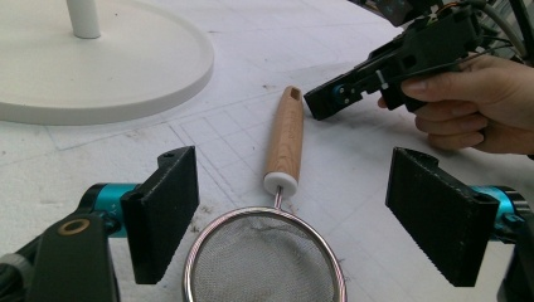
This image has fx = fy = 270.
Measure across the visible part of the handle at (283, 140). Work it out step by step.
True span ≈ 2.0 cm
Opposite edges: (271, 138), (301, 143)
Span in the image = sqrt((301 - 271)^2 + (143 - 138)^2) = 30 px
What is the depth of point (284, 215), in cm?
14.2
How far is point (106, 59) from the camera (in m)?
0.209
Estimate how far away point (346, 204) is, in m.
0.178
